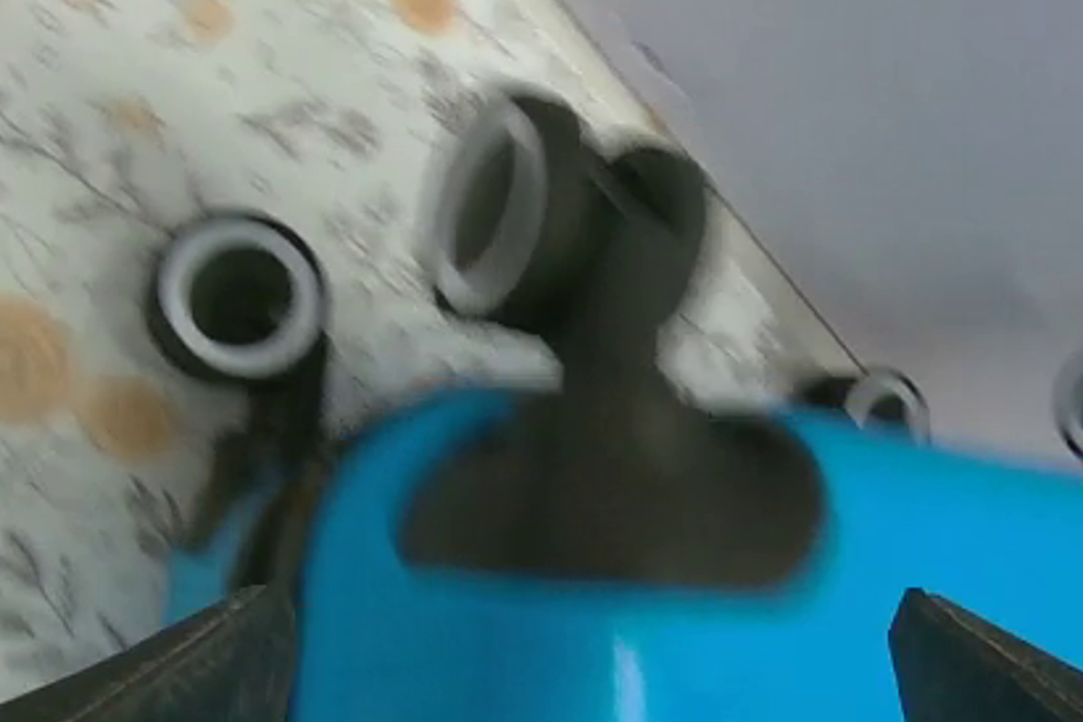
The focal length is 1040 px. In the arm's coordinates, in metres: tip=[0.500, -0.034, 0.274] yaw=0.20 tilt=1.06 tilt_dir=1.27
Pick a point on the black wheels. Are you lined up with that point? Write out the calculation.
Black wheels: pixel (235, 299)
Where the gripper would land if lowered vertically: (102, 536)
Gap right in the picture ≈ 0.027 m
Gap up in the picture ≈ 0.076 m
Picture right, in the arm's axes = (cos(yaw), sin(yaw)) = (cos(0.20), sin(0.20)) = (0.980, 0.199)
Picture up, in the arm's axes = (-sin(yaw), cos(yaw)) = (-0.199, 0.980)
Move = gap right × picture right + gap up × picture up = 0.027 × (0.980, 0.199) + 0.076 × (-0.199, 0.980) = (0.011, 0.080) m
New position = tip + move = (0.500, -0.034) + (0.011, 0.080) = (0.511, 0.046) m
Length of the move = √(0.011² + 0.080²) = 0.081 m
Lined up (within 0.02 m)? 0.081 ≥ 0.02, so no
